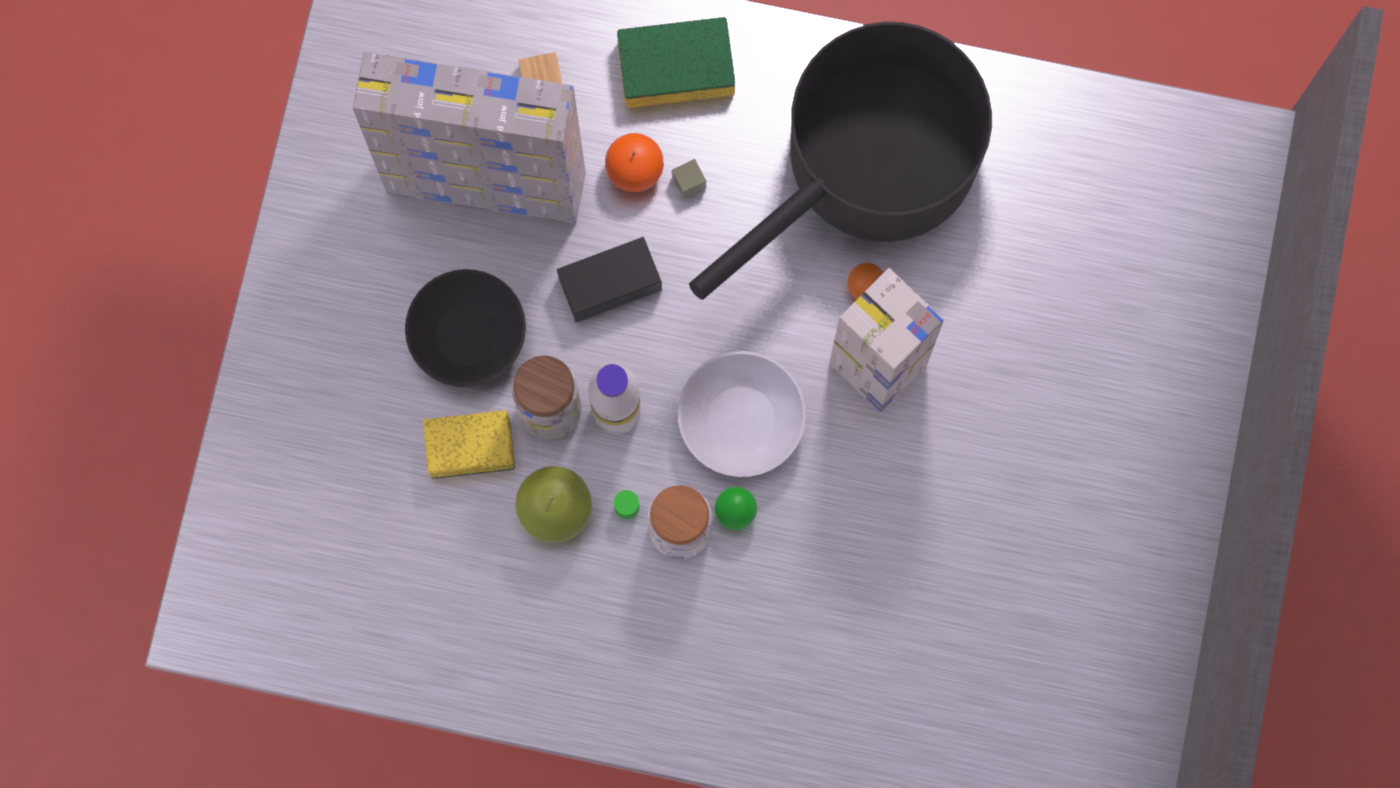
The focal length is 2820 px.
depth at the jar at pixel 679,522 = 2.7 metres
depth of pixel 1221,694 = 2.6 metres
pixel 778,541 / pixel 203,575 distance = 0.6 metres
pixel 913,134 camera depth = 2.9 metres
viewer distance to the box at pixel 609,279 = 2.8 metres
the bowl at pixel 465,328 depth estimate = 2.9 metres
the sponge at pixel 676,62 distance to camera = 2.9 metres
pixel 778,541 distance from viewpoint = 2.8 metres
